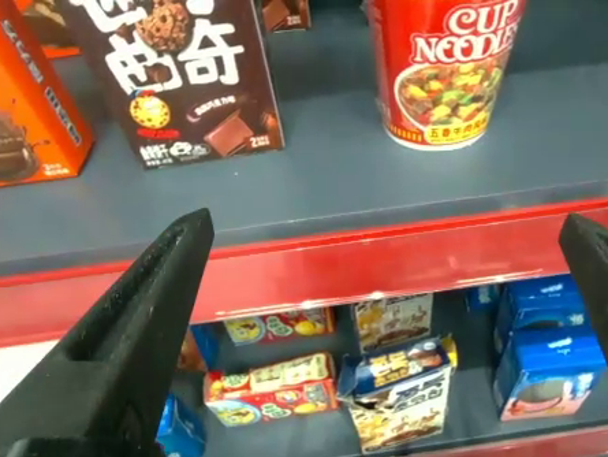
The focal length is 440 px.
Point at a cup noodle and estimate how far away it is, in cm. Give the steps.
Position in the image: (446, 67)
Edges: (377, 75), (503, 75)
Size in pixels = 503 - 377 = 126 px
Actual size ≈ 6.8 cm
Depth = focal length × actual size / size in pixels = 440 × 6.8 / 126 = 23.7 cm
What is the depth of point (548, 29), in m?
0.364
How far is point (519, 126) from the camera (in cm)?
27.7
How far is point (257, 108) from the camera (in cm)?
25.0
